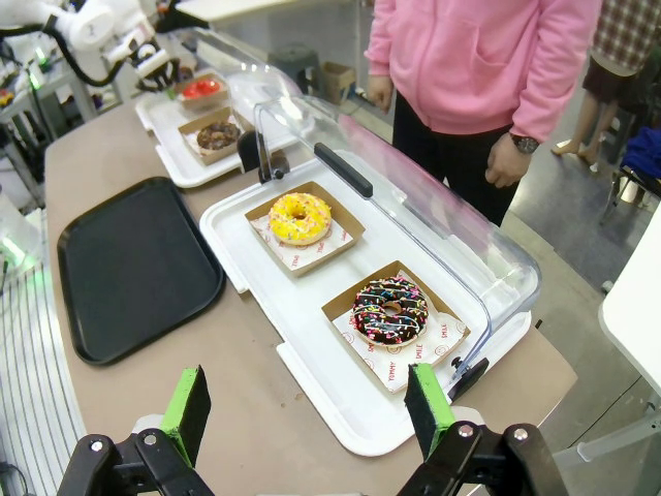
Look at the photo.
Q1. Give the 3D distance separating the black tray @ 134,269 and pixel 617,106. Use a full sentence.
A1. The black tray @ 134,269 and pixel 617,106 are 232.0 centimeters apart.

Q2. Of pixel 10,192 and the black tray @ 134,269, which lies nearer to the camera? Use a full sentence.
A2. Of pixel 10,192 and the black tray @ 134,269, the lower depth value goes to the black tray @ 134,269.

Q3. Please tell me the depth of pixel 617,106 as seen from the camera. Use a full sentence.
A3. From the lens, pixel 617,106 is about 153.3 centimeters away.

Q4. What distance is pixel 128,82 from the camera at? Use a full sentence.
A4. Seen from the camera, pixel 128,82 lies at a depth of 274.1 centimeters.

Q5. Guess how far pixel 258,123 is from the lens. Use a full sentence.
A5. From the viewpoint of this photo, pixel 258,123 is 55.5 centimeters away.

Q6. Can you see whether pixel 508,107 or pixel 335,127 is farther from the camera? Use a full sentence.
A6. Of pixel 508,107 and pixel 335,127, the camera is farther from pixel 508,107.

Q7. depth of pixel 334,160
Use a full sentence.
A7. The depth of pixel 334,160 is 36.9 centimeters.

